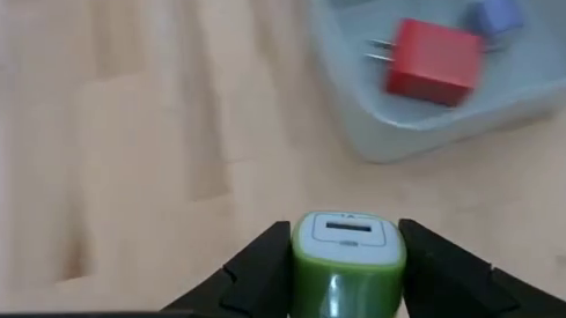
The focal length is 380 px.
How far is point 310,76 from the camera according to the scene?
0.261m

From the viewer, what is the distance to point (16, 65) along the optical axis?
26.7cm

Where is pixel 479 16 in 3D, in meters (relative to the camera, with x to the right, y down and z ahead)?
(0.136, -0.098, 0.251)

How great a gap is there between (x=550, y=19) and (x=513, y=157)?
11.4 cm

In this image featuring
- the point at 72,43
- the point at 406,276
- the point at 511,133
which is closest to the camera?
the point at 406,276

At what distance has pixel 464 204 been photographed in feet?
0.767

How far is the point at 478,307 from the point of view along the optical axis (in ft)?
0.191

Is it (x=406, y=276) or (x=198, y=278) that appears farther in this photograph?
(x=198, y=278)

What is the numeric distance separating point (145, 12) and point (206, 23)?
45 mm

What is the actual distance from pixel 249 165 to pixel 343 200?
0.064m

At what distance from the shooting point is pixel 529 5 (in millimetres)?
274

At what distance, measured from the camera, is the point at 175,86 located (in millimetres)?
261

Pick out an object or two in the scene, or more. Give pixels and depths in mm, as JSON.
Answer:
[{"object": "green block", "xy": [347, 274], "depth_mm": 80}, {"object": "red pronged block", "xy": [432, 61], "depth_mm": 233}]

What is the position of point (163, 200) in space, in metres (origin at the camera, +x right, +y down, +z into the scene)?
(-0.074, 0.026, 0.238)

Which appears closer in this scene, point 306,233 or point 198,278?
point 306,233

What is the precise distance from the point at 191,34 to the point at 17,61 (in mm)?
119

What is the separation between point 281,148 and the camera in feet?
0.810

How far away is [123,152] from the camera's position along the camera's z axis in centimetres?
24.8
